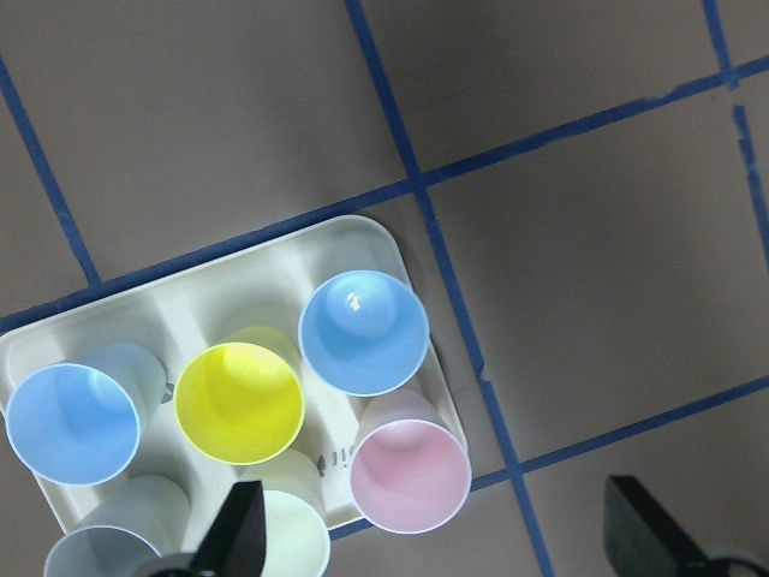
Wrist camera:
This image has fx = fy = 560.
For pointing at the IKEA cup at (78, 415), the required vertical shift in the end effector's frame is down.
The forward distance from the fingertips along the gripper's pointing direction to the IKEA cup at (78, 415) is 17 cm.
